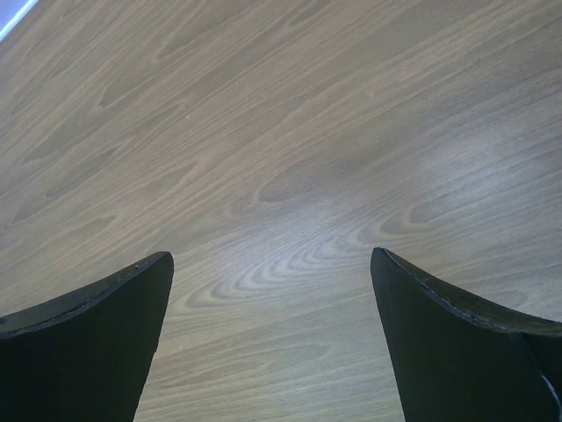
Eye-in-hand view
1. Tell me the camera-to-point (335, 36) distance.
Estimated at 30.4 cm.
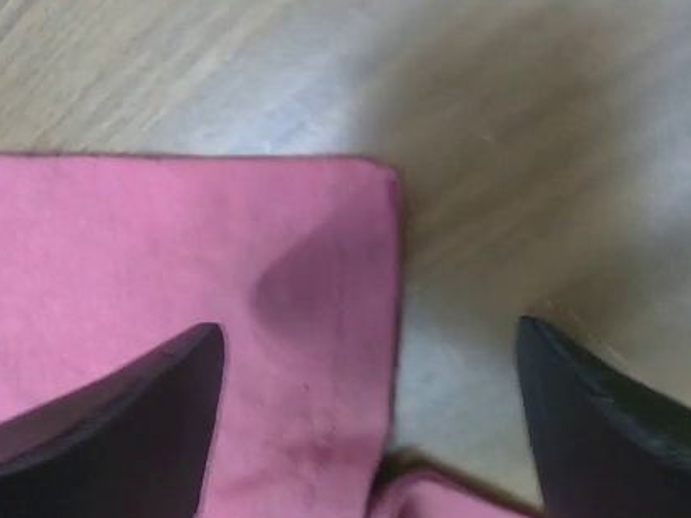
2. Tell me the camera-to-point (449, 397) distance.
Estimated at 16.1 cm.
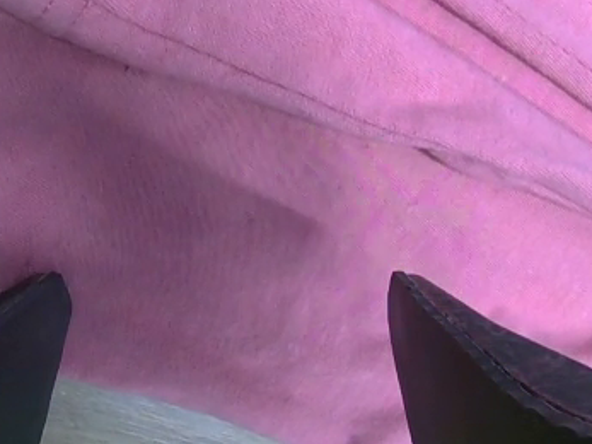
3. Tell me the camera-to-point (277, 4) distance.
Estimated at 14.0 cm.
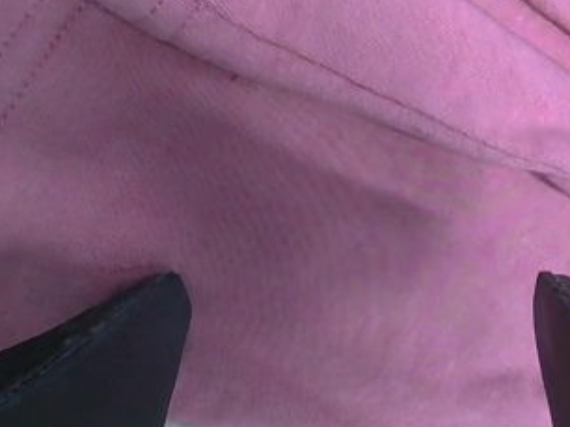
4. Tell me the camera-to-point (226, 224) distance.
Estimated at 15.4 cm.
